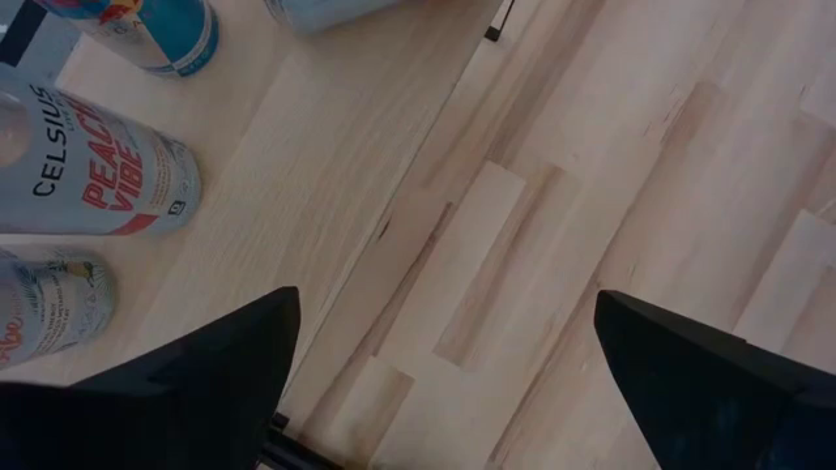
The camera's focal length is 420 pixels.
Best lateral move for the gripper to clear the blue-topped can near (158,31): right.
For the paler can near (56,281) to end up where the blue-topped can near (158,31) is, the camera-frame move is 4.4 centimetres to the right, 11.4 centimetres up and 0.3 centimetres forward.
